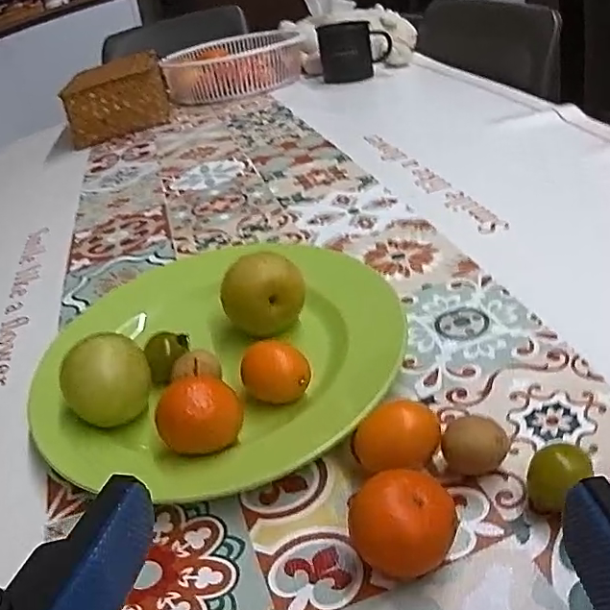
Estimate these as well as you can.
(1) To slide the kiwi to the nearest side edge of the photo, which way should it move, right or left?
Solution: Right.
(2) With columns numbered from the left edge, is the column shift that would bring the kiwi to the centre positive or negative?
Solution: Negative.
